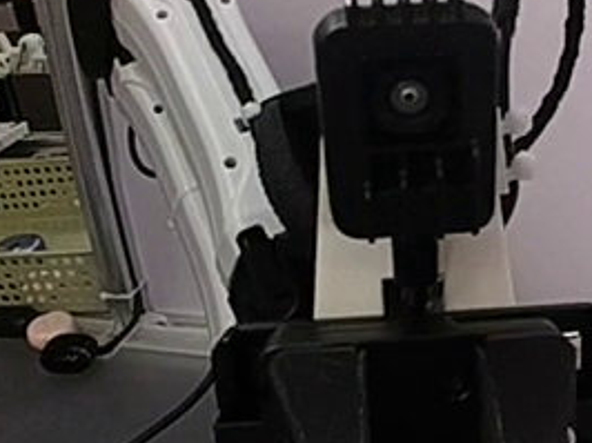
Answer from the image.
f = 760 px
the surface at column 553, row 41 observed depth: 508 mm.
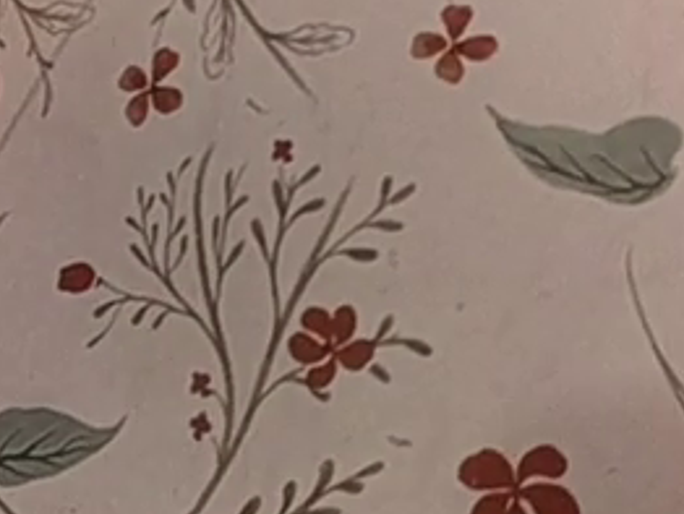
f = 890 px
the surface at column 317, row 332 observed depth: 133 mm.
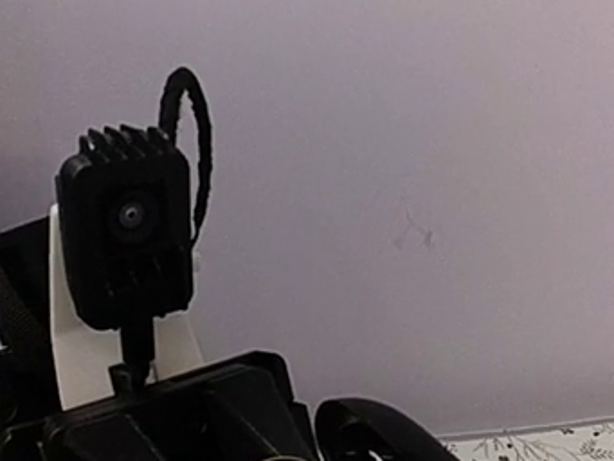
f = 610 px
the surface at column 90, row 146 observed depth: 154 mm.
